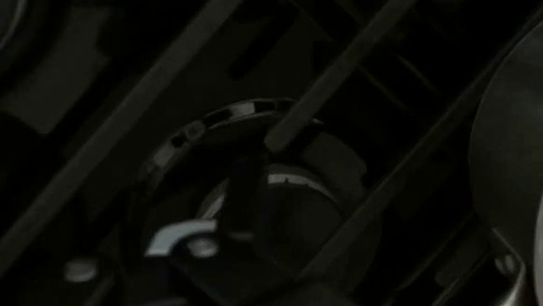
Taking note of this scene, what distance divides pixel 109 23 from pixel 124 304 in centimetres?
20.7

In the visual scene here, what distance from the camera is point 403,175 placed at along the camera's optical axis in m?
0.285

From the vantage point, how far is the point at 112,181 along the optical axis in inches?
13.13

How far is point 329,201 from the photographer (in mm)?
330

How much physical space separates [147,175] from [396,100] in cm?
12.4

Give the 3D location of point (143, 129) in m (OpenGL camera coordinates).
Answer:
(-0.060, 0.012, -0.329)

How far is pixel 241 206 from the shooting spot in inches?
5.24

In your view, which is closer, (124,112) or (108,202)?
(124,112)

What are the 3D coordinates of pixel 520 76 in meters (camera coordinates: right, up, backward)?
(0.094, 0.029, -0.251)

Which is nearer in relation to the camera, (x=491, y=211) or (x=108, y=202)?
(x=491, y=211)

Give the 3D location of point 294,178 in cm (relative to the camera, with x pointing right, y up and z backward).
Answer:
(1.1, -1.2, -32.5)

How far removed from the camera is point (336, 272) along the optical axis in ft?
1.109

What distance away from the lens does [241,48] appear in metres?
0.319

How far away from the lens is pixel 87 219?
0.337 meters

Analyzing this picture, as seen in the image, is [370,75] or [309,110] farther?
[370,75]

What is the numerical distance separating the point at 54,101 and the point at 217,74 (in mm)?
72

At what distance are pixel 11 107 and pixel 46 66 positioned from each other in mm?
23

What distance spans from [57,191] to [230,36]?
10.6cm

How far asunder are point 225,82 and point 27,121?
8.7 centimetres

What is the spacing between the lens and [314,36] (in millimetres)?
314

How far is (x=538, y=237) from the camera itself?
0.221 metres
